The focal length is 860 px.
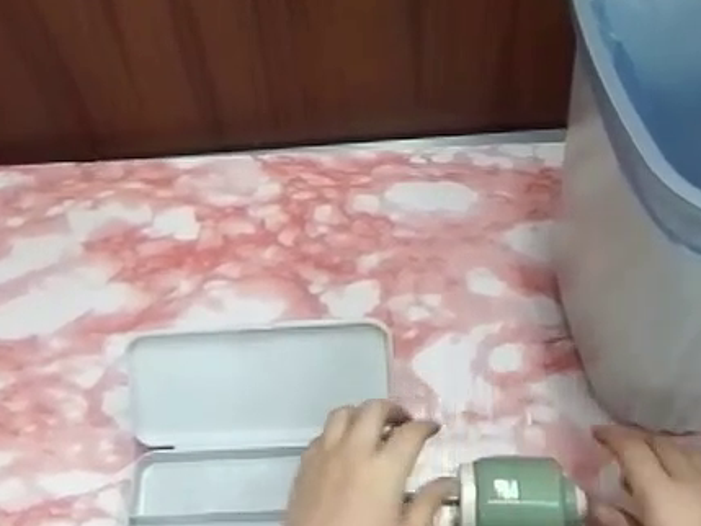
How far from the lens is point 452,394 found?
27.22 inches

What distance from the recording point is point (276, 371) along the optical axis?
2.103 feet

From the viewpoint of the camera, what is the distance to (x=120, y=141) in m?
0.870

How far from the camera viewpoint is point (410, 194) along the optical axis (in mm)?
809

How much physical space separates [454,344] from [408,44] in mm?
277

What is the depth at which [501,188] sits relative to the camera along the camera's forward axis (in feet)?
2.658

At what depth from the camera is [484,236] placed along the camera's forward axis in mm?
776

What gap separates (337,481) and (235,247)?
329 millimetres

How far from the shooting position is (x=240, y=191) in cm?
82.3

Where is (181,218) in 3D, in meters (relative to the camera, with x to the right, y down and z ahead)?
(-0.161, -0.042, 0.807)

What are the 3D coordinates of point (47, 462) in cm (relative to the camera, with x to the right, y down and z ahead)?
(-24.1, 15.8, 67.8)

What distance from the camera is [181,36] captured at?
0.764 m

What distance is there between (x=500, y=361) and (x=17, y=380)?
401 mm

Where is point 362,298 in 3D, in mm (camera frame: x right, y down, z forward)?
(9, 30, 749)

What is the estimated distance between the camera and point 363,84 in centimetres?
82.2
